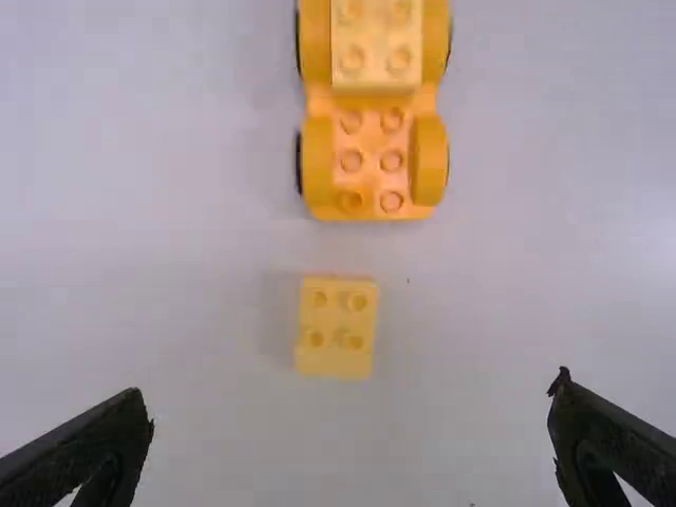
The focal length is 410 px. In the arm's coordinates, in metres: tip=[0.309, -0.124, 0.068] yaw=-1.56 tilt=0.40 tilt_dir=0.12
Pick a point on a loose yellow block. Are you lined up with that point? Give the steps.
Loose yellow block: at (336, 331)
Spot straight below the gripper: (358, 326)
Offset right in the picture ≈ -0.010 m
Offset up in the picture ≈ -0.003 m
Picture right, in the arm's axes = (cos(yaw), sin(yaw)) = (cos(-1.56), sin(-1.56)) = (0.011, -1.000)
Picture up, in the arm's axes = (-sin(yaw), cos(yaw)) = (1.000, 0.011)
Move = offset right × picture right + offset up × picture up = -0.010 × (0.011, -1.000) + (-0.003) × (1.000, 0.011) = (-0.003, 0.010) m
Target = tip + move = (0.309, -0.124) + (-0.003, 0.010) = (0.306, -0.114) m
Length of the move = √((-0.003)² + 0.010²) = 0.010 m
Lined up (within 0.02 m)? 0.010 < 0.02, so yes
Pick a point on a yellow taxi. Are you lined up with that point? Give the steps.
Yellow taxi: at (372, 170)
Spot straight below the gripper: (358, 326)
Offset right in the picture ≈ 0.007 m
Offset up in the picture ≈ 0.065 m
Picture right, in the arm's axes = (cos(yaw), sin(yaw)) = (cos(-1.56), sin(-1.56)) = (0.011, -1.000)
Picture up, in the arm's axes = (-sin(yaw), cos(yaw)) = (1.000, 0.011)
Move = offset right × picture right + offset up × picture up = 0.007 × (0.011, -1.000) + 0.065 × (1.000, 0.011) = (0.065, -0.006) m
Target = tip + move = (0.309, -0.124) + (0.065, -0.006) = (0.374, -0.130) m
Length of the move = √(0.065² + (-0.006)²) = 0.065 m
Lined up (within 0.02 m)? 0.065 ≥ 0.02, so no
